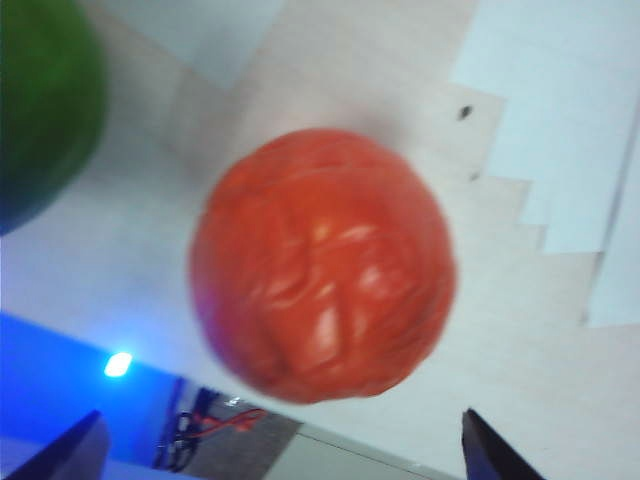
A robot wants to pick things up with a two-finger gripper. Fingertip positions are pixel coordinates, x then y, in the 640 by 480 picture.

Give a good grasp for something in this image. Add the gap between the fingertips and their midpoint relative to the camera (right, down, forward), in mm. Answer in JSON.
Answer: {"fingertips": [[155, 266], [478, 245]], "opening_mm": 90, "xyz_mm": [-2, 5, 127]}

